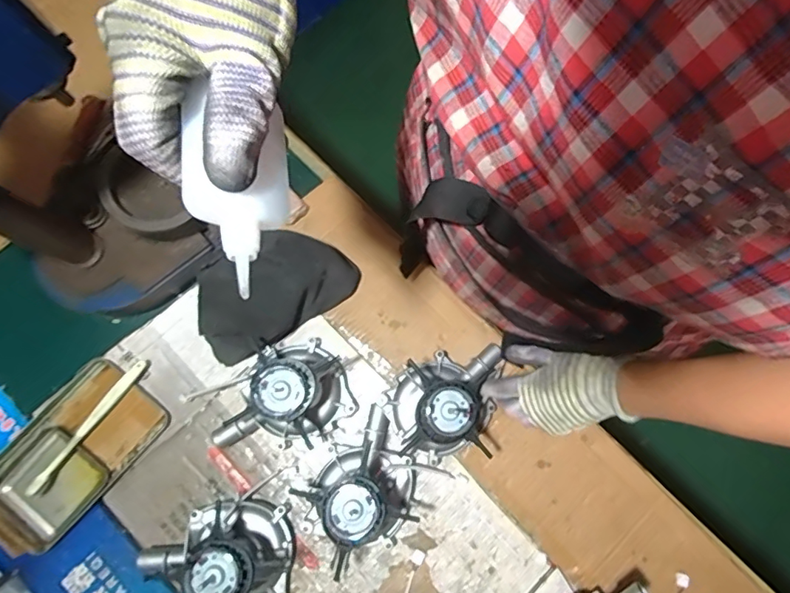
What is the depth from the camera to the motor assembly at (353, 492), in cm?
53.8
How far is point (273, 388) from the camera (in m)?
0.504
